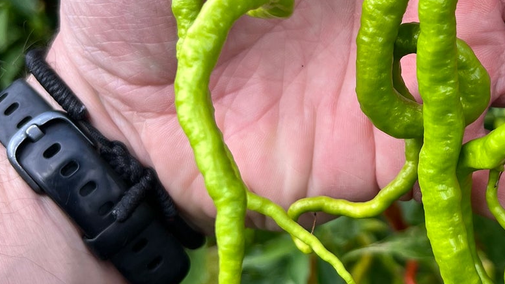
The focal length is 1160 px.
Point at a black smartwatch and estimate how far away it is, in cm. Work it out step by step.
Pixel: (93, 182)
Opposite edges: (5, 89), (181, 280)
Apparent size = √((181 − 5)² + (280 − 89)²) = 260 px
Real size ≈ 6.2 cm
Distance from the camera = focal length × real size / apparent size = 1160 × 6.2 / 260 = 27.7 cm
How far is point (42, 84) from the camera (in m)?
0.28
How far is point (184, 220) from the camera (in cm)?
28.7
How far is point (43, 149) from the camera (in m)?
0.28
